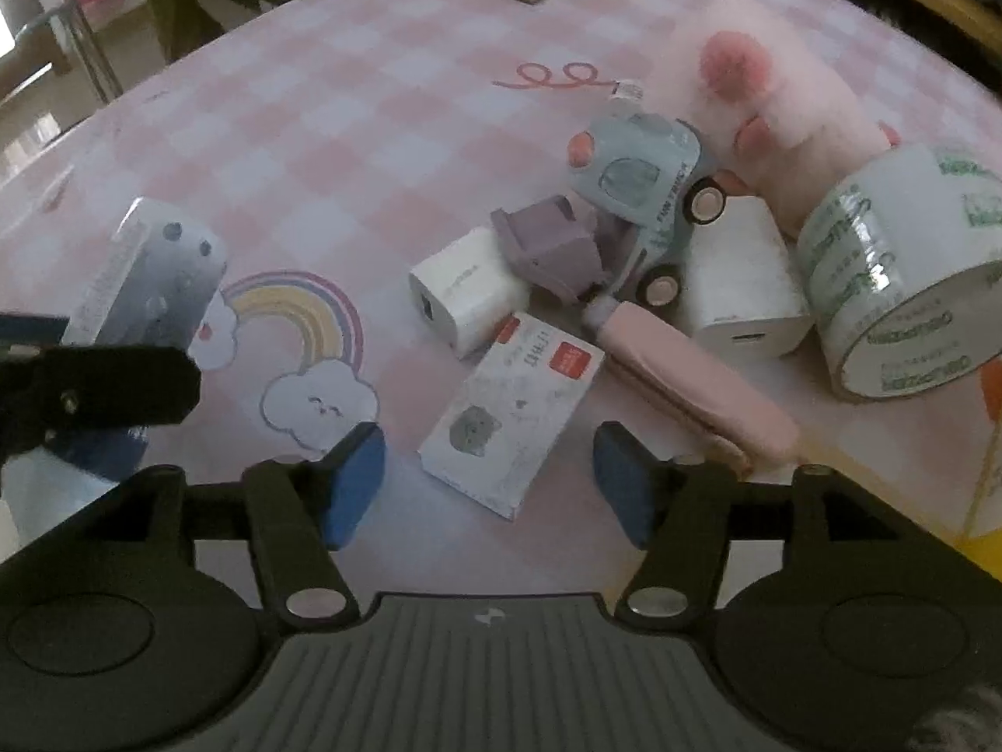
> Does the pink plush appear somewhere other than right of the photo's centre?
no
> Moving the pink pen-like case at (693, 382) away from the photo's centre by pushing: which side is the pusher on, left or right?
left
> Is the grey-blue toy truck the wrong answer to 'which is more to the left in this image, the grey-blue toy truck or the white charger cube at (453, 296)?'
yes
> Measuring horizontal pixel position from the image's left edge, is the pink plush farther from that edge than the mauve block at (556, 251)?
yes
